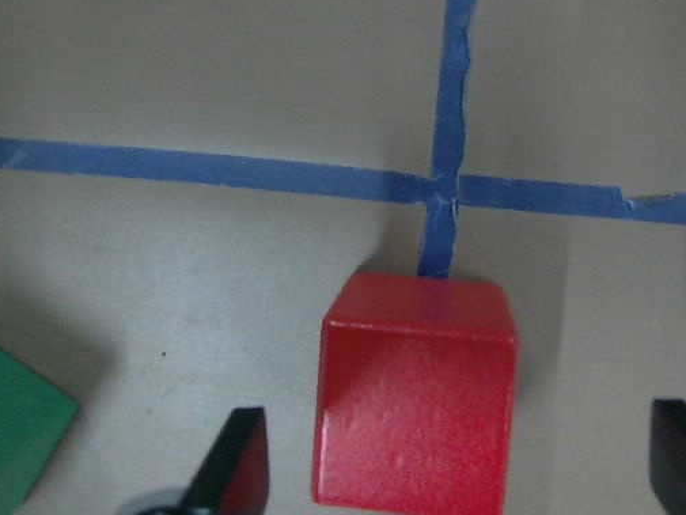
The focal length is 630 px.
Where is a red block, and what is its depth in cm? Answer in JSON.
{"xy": [419, 352], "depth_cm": 15.6}
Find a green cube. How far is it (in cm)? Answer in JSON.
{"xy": [19, 413], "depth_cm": 19.2}
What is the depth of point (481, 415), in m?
0.16
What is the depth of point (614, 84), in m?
0.19
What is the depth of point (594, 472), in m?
0.20
